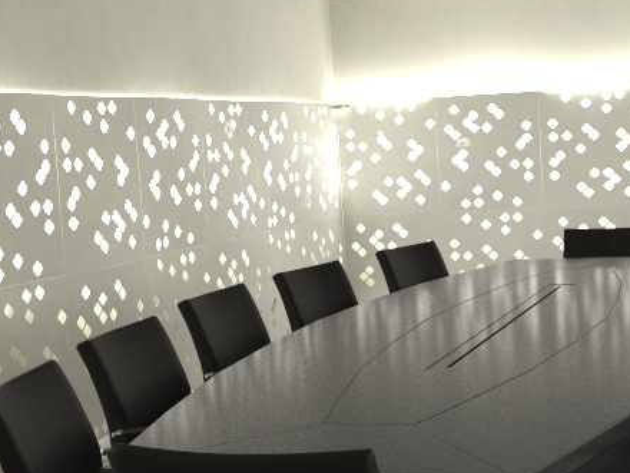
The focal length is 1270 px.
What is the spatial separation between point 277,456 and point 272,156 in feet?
15.6

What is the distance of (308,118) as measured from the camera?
7.03m

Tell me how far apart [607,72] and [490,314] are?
3.61 m

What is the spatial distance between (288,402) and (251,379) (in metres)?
0.30

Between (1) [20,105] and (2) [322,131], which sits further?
(2) [322,131]

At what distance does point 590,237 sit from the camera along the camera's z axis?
18.0 feet

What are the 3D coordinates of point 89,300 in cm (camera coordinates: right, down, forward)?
(-84, 24, 481)

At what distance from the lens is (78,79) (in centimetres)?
492

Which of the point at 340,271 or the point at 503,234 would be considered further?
the point at 503,234

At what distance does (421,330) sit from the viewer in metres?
3.50

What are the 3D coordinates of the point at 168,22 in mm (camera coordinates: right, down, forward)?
(-636, -933, 5622)

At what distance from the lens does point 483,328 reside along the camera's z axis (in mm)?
3460

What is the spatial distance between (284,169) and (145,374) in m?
3.49

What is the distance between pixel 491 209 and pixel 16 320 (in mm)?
3429

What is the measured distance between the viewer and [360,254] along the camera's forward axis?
299 inches

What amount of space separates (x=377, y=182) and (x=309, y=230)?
626mm

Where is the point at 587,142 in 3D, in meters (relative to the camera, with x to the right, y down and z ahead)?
(1.50, -0.52, 6.91)

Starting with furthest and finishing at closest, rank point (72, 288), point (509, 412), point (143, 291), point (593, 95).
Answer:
point (593, 95) > point (143, 291) > point (72, 288) > point (509, 412)

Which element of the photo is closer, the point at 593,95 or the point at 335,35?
the point at 593,95

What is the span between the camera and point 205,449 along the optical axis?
7.46 feet

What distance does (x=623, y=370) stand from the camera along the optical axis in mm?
2740

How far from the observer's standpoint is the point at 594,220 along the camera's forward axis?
22.7ft

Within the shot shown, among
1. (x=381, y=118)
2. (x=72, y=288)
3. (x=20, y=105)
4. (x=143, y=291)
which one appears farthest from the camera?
(x=381, y=118)
